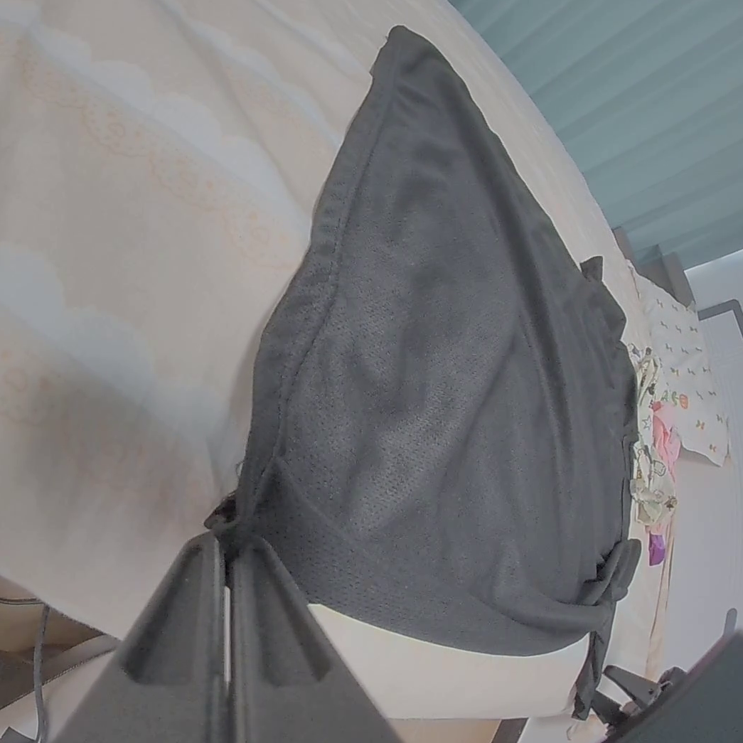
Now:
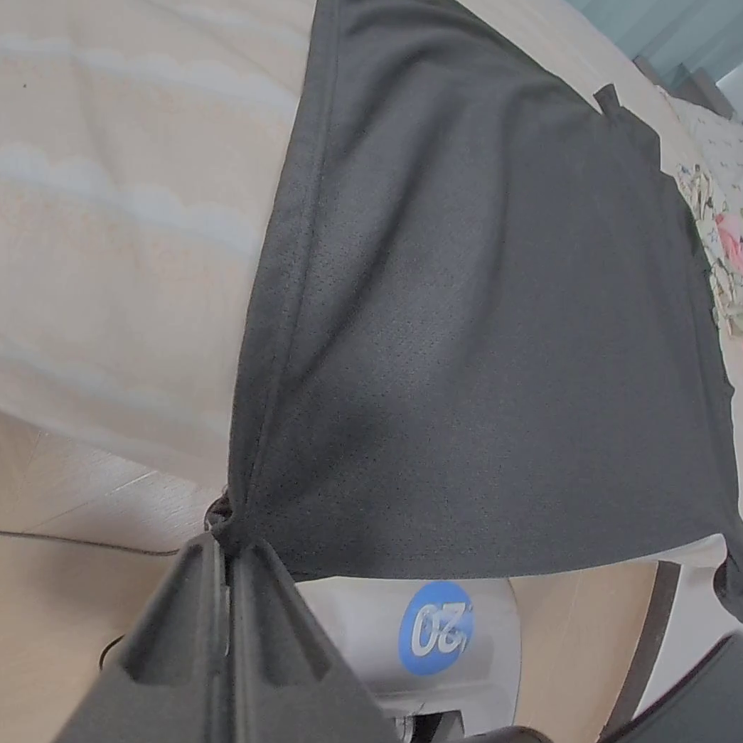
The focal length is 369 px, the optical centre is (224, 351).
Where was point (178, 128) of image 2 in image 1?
[109, 178]
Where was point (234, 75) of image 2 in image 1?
[218, 129]
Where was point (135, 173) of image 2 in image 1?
[18, 230]
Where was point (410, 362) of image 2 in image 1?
[310, 578]
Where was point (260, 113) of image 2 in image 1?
[230, 194]
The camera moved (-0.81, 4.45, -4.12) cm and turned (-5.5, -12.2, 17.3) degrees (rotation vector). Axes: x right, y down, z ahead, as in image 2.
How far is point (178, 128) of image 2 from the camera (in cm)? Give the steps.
In image 1: (109, 178)
Lens distortion: too large to triangulate
Estimated depth ≈ 14.4 cm
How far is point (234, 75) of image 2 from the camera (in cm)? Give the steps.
In image 1: (218, 129)
Lens distortion: too large to triangulate
Estimated depth ≈ 15.3 cm
